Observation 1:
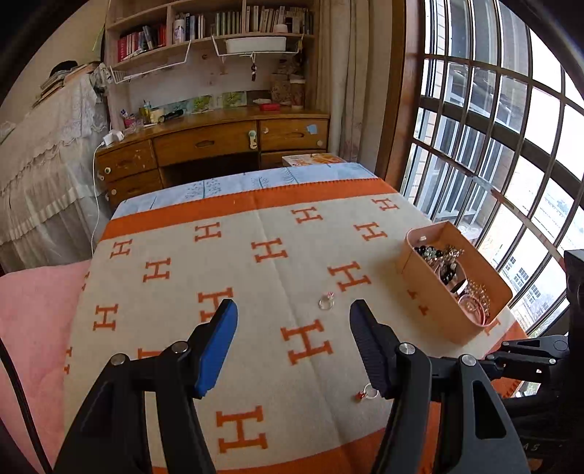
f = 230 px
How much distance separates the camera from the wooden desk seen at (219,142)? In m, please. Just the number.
0.90
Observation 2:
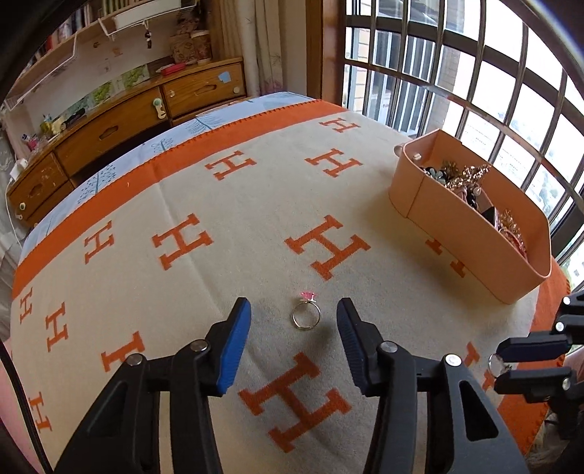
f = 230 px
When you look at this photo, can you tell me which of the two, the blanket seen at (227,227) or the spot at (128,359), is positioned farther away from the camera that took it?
blanket seen at (227,227)
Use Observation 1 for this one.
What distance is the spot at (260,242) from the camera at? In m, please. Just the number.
0.34
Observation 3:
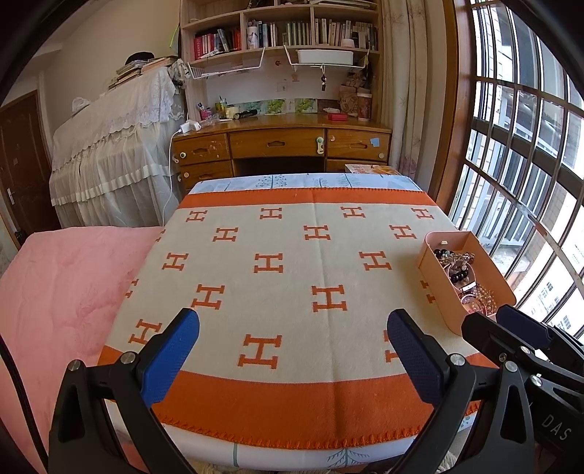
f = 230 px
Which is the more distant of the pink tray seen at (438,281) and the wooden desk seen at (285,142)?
wooden desk
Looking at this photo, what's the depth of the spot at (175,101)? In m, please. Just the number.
1.04
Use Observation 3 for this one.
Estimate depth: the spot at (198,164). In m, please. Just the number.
1.13
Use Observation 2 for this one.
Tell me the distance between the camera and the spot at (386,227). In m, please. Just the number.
0.17
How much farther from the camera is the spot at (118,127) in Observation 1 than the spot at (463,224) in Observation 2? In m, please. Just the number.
0.75
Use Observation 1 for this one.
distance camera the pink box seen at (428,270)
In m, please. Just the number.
0.24
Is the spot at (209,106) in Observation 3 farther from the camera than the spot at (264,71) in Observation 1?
yes
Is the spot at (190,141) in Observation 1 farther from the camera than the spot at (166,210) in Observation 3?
no
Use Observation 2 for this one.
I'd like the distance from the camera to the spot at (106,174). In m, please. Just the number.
0.26
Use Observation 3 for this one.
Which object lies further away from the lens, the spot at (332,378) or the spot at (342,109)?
spot at (342,109)
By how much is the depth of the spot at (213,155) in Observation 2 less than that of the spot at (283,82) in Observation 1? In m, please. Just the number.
0.82
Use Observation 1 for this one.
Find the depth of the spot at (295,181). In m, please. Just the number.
0.50
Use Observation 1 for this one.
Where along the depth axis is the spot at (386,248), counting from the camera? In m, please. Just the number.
0.33
